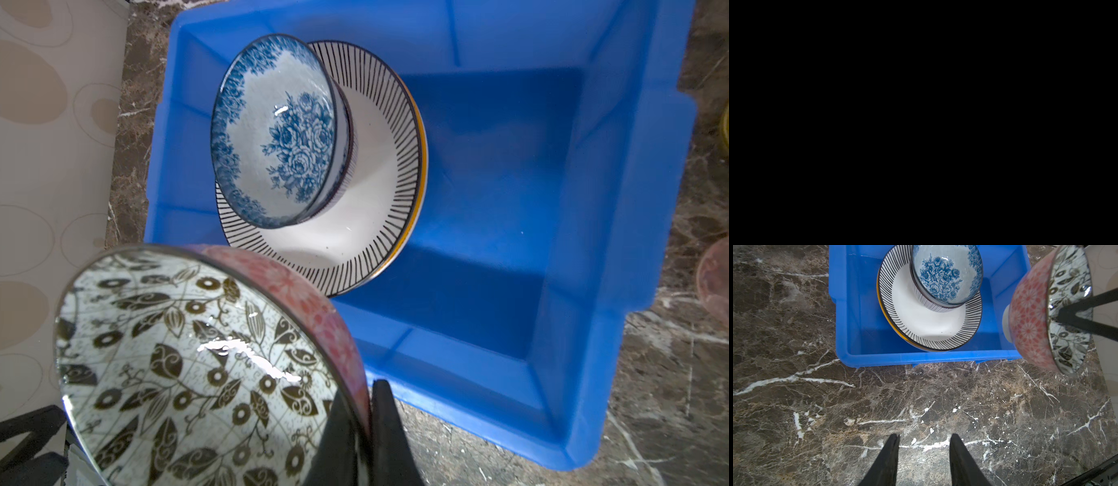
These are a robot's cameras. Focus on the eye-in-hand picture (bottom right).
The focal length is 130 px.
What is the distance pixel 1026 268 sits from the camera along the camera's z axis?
287 millimetres

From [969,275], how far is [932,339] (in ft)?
0.39

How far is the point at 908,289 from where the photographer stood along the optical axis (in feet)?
0.84

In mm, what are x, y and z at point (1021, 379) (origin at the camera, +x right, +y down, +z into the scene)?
(262, 32, 362)

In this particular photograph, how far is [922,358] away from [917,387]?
10.7 cm

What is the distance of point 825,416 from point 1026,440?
0.44 m

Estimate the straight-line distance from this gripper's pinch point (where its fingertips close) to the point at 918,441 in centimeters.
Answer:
18.6

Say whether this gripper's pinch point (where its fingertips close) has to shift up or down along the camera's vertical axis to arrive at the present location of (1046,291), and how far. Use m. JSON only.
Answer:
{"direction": "up", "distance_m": 0.105}

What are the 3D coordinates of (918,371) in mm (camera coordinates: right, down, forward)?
(-13, 11, 280)

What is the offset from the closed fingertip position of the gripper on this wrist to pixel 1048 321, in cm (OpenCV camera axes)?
(9.8, -8.3, 1.2)

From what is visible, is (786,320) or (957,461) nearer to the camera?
(957,461)

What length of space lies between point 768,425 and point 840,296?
210mm

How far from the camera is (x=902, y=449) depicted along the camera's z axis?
248 mm

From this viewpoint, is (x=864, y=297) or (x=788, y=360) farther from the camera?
(x=864, y=297)

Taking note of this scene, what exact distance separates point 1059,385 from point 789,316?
67.1 centimetres

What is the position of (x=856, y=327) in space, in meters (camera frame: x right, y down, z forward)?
(-0.109, -0.057, 0.220)

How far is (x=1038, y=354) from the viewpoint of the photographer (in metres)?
0.12

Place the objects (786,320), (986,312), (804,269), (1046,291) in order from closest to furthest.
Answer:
(1046,291) < (786,320) < (804,269) < (986,312)

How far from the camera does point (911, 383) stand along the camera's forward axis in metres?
0.27

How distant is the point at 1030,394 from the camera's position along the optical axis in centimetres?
36.3

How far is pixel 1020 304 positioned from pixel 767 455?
0.37 metres

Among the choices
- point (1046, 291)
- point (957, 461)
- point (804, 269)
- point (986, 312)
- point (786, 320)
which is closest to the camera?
point (957, 461)

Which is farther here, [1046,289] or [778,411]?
[778,411]

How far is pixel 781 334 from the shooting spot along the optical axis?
22.2 cm

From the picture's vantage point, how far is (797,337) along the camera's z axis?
22.8 centimetres

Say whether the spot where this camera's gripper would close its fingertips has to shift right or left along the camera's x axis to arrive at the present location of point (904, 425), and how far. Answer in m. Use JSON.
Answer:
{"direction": "left", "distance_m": 0.036}

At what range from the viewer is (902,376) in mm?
269
